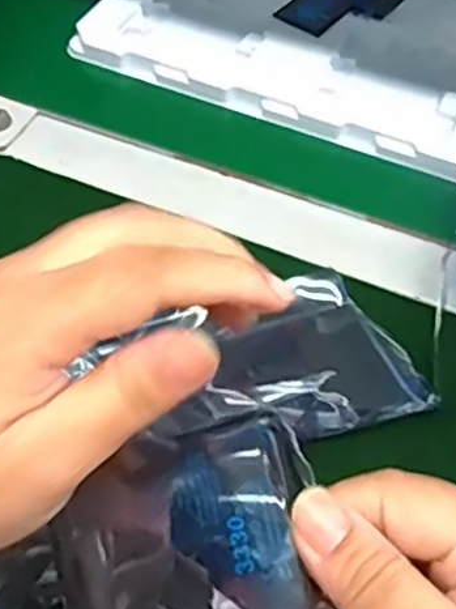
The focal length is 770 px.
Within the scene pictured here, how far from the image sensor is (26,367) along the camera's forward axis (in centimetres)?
19.1

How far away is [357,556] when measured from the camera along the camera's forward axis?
198mm

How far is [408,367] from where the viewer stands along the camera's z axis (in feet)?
1.187

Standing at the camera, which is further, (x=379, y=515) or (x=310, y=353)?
(x=310, y=353)

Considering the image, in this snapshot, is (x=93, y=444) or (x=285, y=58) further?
(x=285, y=58)

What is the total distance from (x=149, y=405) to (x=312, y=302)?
191 millimetres

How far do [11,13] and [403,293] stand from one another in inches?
14.80

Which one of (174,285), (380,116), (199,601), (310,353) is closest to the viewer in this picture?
(174,285)

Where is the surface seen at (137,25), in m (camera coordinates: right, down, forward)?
(-0.062, -0.191, 0.514)

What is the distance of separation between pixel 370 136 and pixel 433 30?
12.7 cm

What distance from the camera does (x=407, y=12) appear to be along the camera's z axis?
0.528 meters

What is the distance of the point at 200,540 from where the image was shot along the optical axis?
0.221 m

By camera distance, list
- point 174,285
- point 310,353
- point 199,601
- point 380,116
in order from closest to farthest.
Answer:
point 174,285
point 199,601
point 310,353
point 380,116

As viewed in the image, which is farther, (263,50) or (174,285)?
(263,50)

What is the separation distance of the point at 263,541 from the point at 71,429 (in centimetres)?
6.1

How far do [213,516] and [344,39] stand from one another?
385mm

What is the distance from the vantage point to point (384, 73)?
1.638 feet

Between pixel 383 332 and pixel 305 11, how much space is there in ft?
0.850

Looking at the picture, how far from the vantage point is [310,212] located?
425 mm

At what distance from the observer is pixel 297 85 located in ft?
1.568

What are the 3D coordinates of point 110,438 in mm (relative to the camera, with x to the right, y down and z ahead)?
(-30, 34, 201)

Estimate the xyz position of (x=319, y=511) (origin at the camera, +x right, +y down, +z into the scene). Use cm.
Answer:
(2.4, 5.3, 20.5)

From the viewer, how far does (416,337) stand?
37.5 cm
